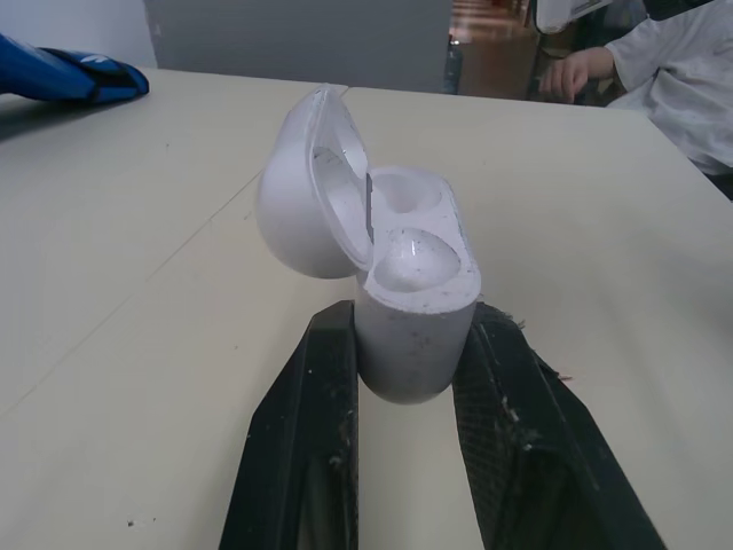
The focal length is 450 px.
- Which is the far one, the spot at (403,190) or the spot at (544,386)?
= spot at (403,190)
- Do you think the spot at (603,63) or the spot at (265,222) is closer to the camera?
= spot at (265,222)
- Please tell me the depth of the spot at (81,368) as seen from the camera. In millimetres, please. Digits only.
= 204
